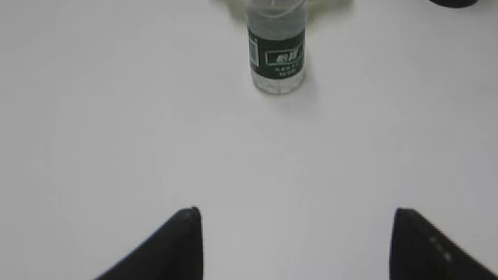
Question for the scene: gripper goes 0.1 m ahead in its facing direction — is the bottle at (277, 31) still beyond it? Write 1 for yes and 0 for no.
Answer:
1
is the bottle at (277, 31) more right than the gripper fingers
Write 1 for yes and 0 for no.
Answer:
0
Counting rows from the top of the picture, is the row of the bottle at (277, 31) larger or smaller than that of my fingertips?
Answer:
smaller
